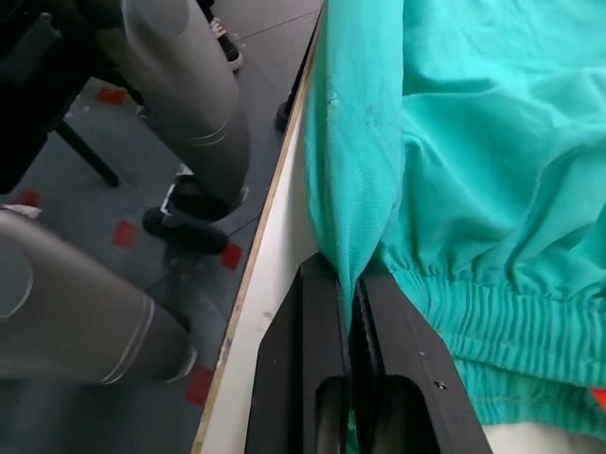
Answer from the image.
distance from camera to the spot at pixel (196, 114)? Report lengths in m.
Answer:
0.351
The spot at pixel (546, 310) and the spot at pixel (94, 335): which one is nearer to the camera?
Answer:
spot at pixel (546, 310)
Tell me how far it is between the spot at pixel (546, 310) and the spot at pixel (224, 364). Report lengths in m.
Answer:
0.095
How far is the spot at pixel (224, 364) from me, looking through this camera? Report lengths in m.
Answer:
0.102
Camera-to-spot at pixel (205, 128) range? Report lengths in m.
Answer:
0.369
How far off is the spot at pixel (397, 14) from whoever took this picture? Report lengths in m.
Answer:
0.117
Quick one: depth of the spot at pixel (38, 243)? Report lengths in m.
Answer:
0.215
